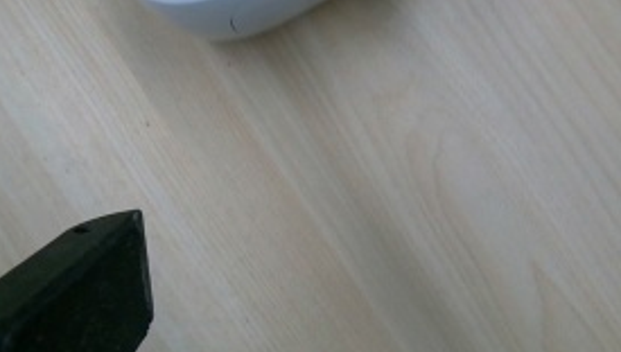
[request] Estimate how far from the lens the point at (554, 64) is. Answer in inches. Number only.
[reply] 8
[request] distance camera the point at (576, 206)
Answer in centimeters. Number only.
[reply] 21
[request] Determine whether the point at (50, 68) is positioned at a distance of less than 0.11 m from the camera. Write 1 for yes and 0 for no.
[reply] 0
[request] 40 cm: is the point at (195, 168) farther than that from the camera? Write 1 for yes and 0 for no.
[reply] 0
